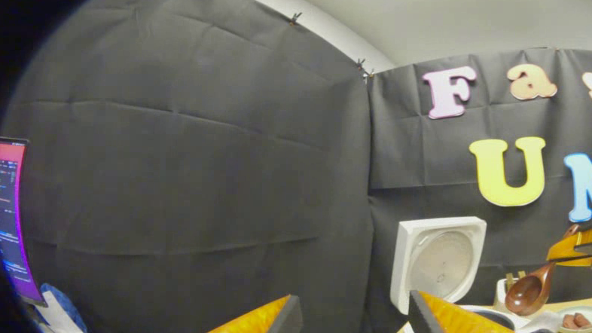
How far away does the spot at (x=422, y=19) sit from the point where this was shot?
204.5 cm.
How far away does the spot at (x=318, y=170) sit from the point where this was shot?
103.4 cm.
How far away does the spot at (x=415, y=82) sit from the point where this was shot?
123.1 cm.
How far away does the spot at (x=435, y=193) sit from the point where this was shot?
96.3 cm.
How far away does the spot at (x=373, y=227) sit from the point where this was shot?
118.0 cm.
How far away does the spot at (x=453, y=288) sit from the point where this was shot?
46.2 cm.
